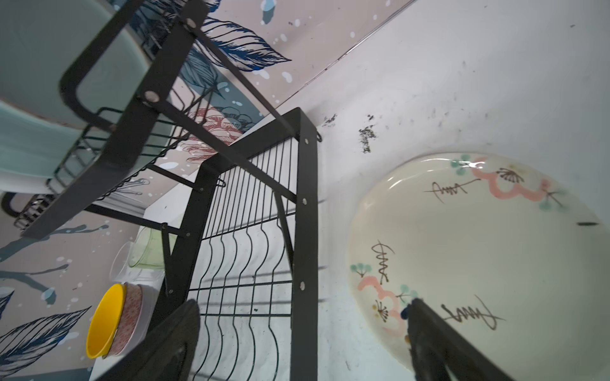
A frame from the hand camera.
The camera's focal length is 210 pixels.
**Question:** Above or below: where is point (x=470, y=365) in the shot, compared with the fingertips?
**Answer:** below

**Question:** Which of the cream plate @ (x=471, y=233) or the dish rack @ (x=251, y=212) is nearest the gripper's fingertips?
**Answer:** the cream plate

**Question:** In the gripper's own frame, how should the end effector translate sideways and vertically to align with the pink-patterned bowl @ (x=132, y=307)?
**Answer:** left 12.0 inches; down 10.5 inches

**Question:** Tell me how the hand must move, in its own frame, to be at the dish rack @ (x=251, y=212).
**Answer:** left 3.6 inches; down 5.0 inches; forward 10.6 inches

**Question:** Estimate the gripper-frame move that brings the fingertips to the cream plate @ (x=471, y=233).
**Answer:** right 6.3 inches; down 1.5 inches; forward 3.9 inches

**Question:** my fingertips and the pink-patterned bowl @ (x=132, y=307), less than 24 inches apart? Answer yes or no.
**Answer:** yes

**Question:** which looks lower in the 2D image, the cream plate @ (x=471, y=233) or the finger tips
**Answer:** the finger tips

